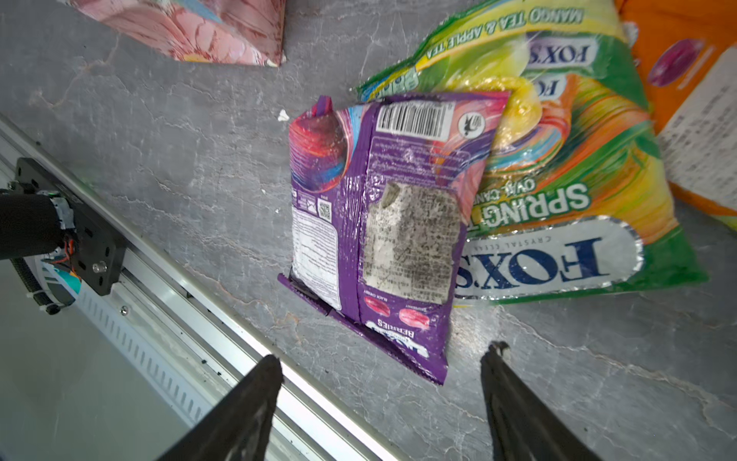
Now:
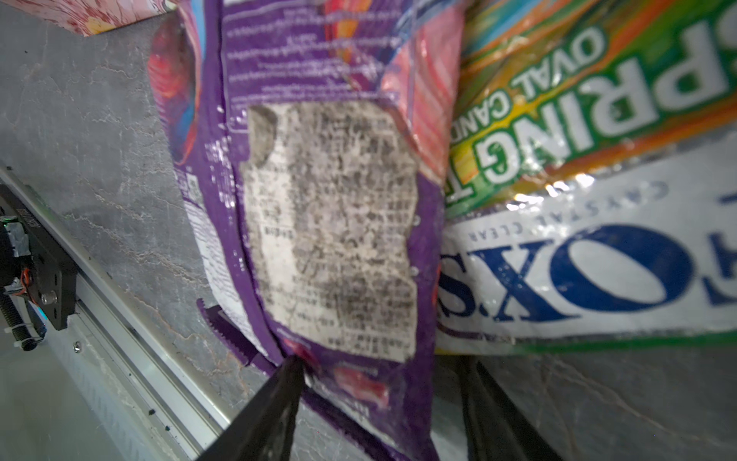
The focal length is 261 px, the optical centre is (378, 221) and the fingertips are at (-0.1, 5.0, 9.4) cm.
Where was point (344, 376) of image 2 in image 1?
[405, 314]
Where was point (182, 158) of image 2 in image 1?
[318, 190]
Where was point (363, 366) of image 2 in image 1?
[419, 307]
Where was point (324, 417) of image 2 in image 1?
[379, 345]
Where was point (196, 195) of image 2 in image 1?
[323, 211]
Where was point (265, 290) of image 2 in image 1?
[367, 268]
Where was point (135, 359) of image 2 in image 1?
[189, 320]
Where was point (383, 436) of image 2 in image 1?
[420, 348]
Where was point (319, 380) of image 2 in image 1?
[382, 320]
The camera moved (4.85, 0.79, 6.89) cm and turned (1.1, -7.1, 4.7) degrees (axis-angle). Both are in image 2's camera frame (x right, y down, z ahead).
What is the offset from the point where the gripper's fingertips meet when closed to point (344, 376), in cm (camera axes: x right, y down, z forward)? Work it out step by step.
Match in image 1: (405, 314)
Lens distortion: small
Corrected for the turn = (405, 314) rotated by (-1.1, 7.1, -4.7) degrees = (447, 318)
Shift in x = 447 − 344 = 103 px
Pixels from centre = 447 − 378 = 69 px
Depth = (focal length × move right − pixels from centre × move ahead) ÷ shift = (261 × 4.85 − 69 × 6.89) ÷ 103 = (1265.85 − 475.41) ÷ 103 = 790.44 ÷ 103 = 7.7 cm
Right of the camera ≈ -1.0 cm
Down from the camera ≈ 4.3 cm
Offset = (right, down, depth) − fingertips = (-1.0, 4.3, 7.7) − (-0.1, 5.0, 9.4) = (-0.9, -0.7, -1.7) cm
Would closing now pinch that exact spot? maybe
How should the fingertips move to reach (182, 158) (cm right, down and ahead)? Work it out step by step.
Match in image 1: (318, 190)
Lens distortion: small
Corrected for the turn = (318, 190) rotated by (-1.1, 7.1, -4.7) degrees = (349, 199)
Shift in x = 349 − 182 = 167 px
Pixels from centre = 349 − 378 = -29 px
Depth = (focal length × move right − pixels from centre × move ahead) ÷ shift = (261 × 4.85 − (-29) × 6.89) ÷ 167 = (1265.85 − (-199.81)) ÷ 167 = 1465.66 ÷ 167 = 8.8 cm
Right of the camera = (x − centre x) × depth ÷ focal length = (182 − 378) × 8.8 ÷ 261 = -6.6 cm
Down from the camera = (y − centre y) × depth ÷ focal length = (158 − 221) × 8.8 ÷ 261 = -2.1 cm
Offset = (right, down, depth) − fingertips = (-6.6, -2.1, 8.8) − (-0.1, 5.0, 9.4) = (-6.5, -7.1, -0.6) cm
Would closing now pinch that exact spot? no
